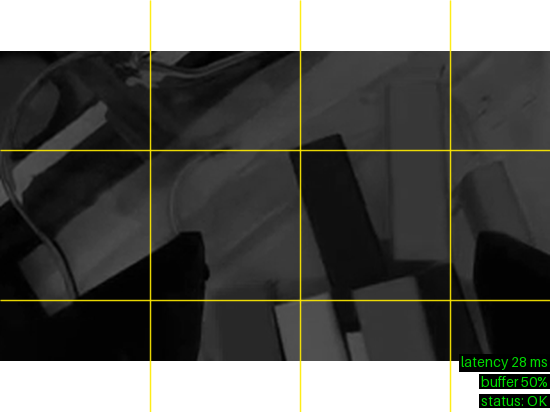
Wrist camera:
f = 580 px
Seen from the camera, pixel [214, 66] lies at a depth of 275 millimeters.
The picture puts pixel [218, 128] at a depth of 274 millimeters.
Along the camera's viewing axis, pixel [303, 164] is 246 millimeters out.
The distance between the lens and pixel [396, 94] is 242 millimeters.
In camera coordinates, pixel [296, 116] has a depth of 267 millimeters.
